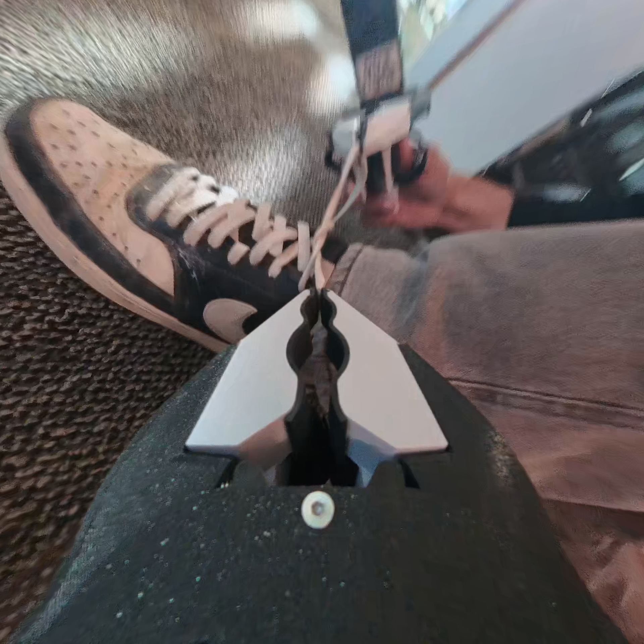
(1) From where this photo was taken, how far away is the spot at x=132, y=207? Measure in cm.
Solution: about 16.7 cm
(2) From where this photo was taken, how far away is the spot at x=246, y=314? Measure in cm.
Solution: about 17.8 cm
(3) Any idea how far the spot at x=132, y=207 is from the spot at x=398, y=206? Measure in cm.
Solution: about 22.4 cm
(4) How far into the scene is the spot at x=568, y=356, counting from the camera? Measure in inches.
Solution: about 4.3 in
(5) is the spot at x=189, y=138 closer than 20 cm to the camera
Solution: no
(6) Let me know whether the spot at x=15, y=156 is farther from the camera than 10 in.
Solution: no
